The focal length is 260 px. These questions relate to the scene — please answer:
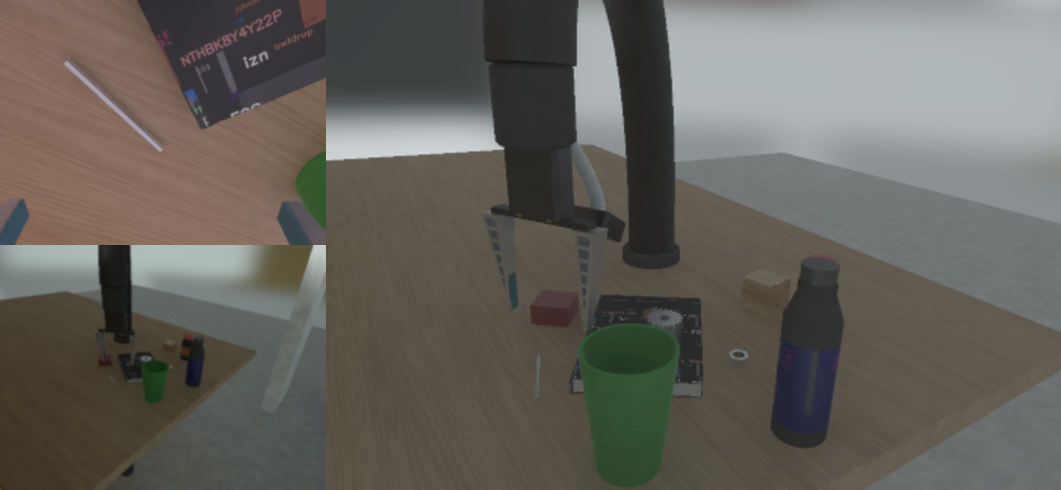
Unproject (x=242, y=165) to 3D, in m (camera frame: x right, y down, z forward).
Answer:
(0.052, 0.028, 0.172)

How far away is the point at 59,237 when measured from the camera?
20.1 centimetres

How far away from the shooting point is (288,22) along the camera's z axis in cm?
11.1

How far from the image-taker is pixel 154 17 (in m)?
0.11

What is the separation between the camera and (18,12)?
118 mm

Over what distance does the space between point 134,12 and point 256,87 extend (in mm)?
66

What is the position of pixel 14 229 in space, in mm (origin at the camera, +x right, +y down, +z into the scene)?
(-45, 32, 77)

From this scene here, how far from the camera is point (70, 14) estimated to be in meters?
0.12

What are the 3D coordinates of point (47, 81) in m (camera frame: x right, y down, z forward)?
(-0.061, -0.022, 0.136)

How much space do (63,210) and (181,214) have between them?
0.09 meters

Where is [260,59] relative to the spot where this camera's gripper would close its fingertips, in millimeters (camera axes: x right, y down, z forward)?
(47, -56, 33)

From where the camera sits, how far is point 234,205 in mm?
191

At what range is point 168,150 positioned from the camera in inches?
6.42

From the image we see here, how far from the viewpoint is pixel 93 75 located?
0.14 m

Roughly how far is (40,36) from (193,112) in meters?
0.08

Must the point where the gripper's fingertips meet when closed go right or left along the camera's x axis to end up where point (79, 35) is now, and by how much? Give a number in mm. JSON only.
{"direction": "left", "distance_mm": 37}

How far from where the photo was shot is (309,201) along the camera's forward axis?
162 mm

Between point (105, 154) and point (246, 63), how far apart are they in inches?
3.81

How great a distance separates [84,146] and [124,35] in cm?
7.2

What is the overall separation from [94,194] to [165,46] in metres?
0.12
